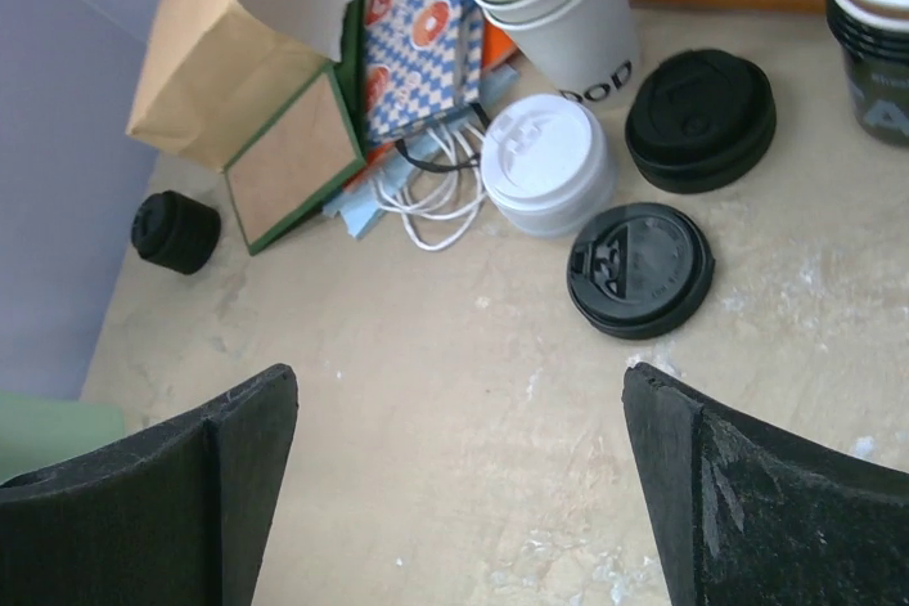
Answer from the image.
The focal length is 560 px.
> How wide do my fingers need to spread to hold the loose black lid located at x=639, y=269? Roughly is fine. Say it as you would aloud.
Nine centimetres
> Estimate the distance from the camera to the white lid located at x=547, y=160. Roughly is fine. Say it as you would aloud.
Thirty-eight centimetres
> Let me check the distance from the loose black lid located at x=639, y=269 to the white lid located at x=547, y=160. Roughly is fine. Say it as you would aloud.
Ten centimetres
